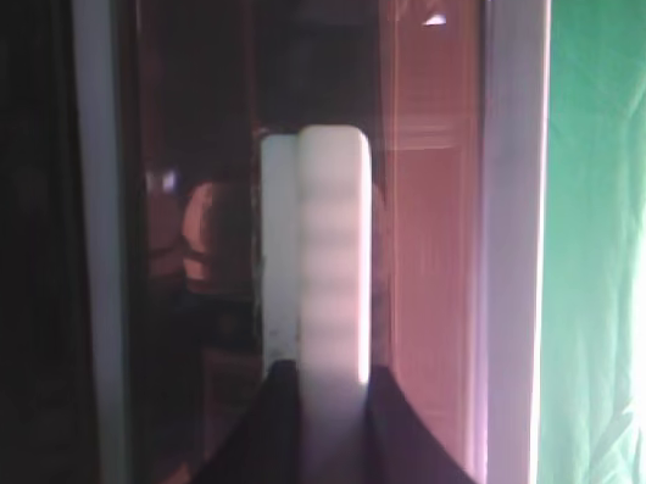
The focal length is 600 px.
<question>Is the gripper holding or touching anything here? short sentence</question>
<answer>I can't tell for sure, since the pale upright bar in the middle could be part of the gripper or something it's up against.</answer>
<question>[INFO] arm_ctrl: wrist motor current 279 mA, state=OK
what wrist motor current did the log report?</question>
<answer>279 mA</answer>
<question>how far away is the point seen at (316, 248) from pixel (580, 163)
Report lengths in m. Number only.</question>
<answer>0.311</answer>
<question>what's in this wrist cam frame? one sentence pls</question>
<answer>A pale upright bar with a rounded top in front of a dark, glossy reflective panel with a grey frame, with wrinkled green fabric along the right side.</answer>
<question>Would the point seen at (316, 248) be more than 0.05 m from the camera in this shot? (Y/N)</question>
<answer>Y.</answer>
